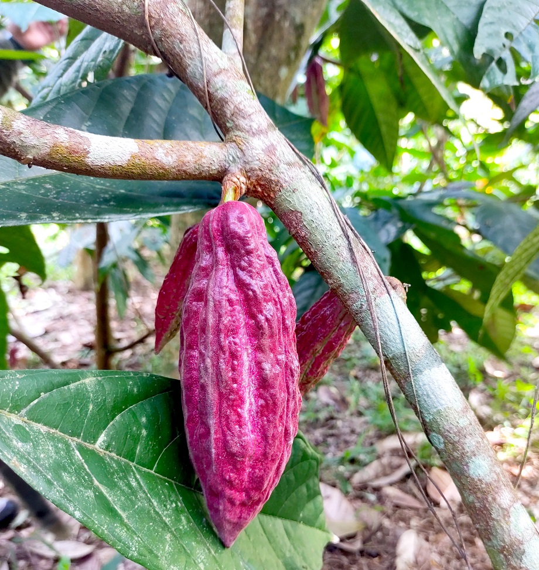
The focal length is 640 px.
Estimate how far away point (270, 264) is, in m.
0.358
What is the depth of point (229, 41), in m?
0.397
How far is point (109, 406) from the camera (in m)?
0.365
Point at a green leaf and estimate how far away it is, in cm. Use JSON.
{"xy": [371, 110], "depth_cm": 71.4}
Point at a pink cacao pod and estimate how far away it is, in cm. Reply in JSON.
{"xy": [238, 367], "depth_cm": 34.7}
